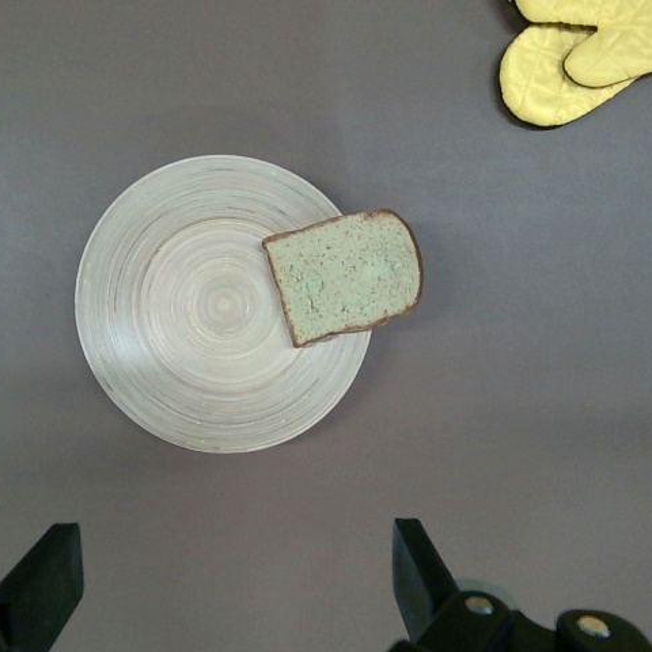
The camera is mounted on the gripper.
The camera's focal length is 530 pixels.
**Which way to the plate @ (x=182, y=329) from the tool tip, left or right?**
That's left.

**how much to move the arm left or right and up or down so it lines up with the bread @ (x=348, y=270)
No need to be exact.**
Shift 0.08 meters right and 0.09 meters up.

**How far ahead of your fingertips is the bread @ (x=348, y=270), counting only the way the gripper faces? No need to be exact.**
0.35 meters.

